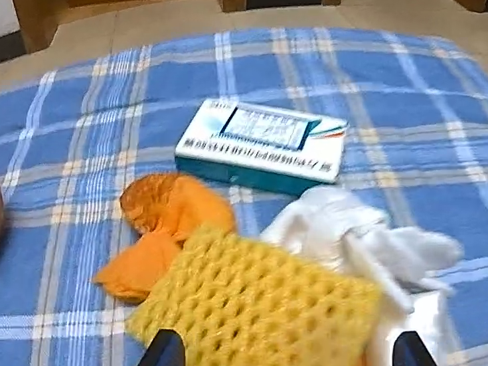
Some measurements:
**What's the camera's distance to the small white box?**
Roughly 21.7 cm.

